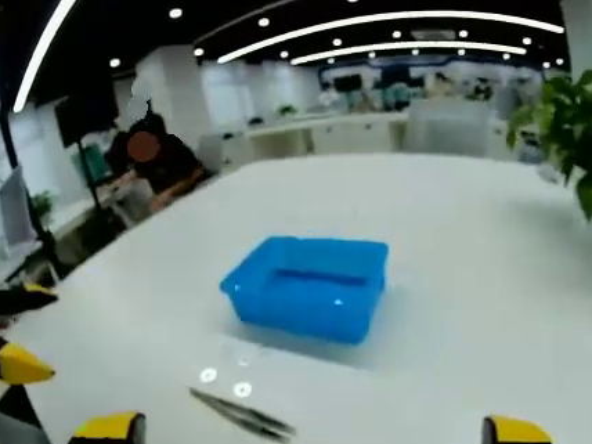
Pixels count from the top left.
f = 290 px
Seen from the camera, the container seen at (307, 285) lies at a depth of 0.36 m.
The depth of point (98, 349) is 0.32 m.
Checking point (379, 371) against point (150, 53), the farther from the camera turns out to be point (150, 53).
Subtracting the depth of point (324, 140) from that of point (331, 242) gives -2.37 m.
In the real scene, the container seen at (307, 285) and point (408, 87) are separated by 5.17 m, point to point.
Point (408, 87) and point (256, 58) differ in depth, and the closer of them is point (408, 87).
